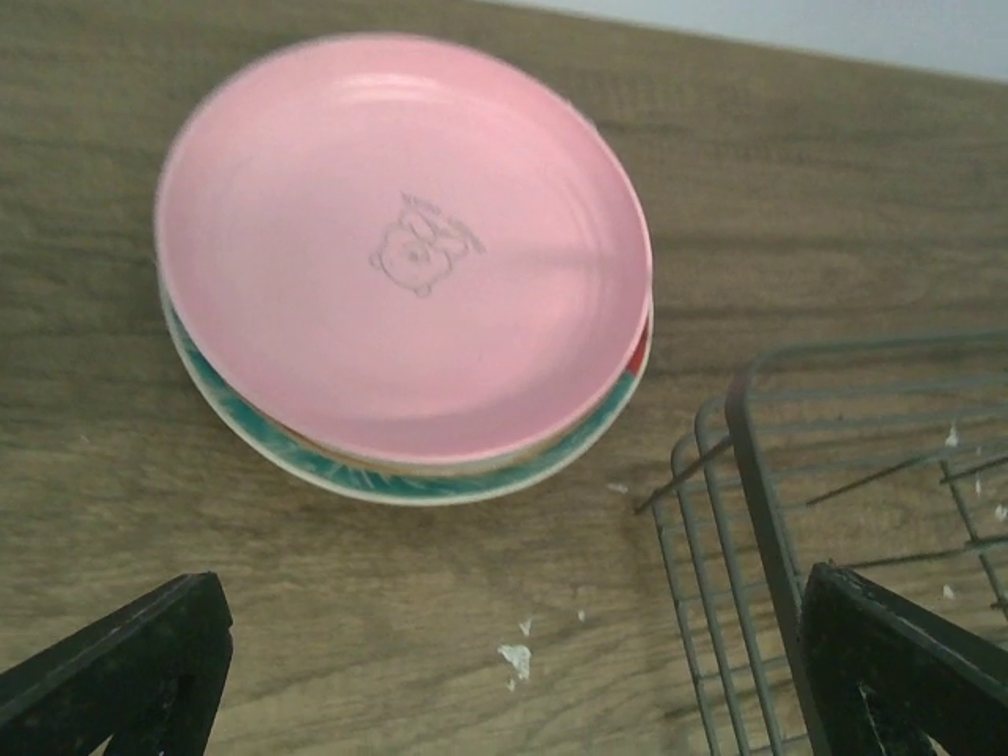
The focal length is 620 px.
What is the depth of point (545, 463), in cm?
25.3
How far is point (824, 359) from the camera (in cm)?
34.3
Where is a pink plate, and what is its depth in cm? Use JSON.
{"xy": [403, 251], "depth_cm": 27.0}
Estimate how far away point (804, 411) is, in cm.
32.7
